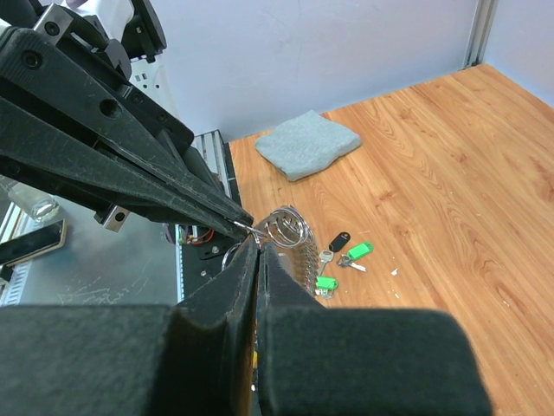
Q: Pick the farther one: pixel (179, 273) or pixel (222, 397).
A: Pixel (179, 273)
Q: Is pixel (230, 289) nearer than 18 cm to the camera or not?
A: Yes
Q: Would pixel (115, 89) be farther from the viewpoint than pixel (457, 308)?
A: No
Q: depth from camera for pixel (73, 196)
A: Around 18.4 cm
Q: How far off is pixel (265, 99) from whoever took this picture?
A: Around 88.1 cm
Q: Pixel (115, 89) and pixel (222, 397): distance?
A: Around 17.5 cm
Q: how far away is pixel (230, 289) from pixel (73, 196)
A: Around 13.9 cm
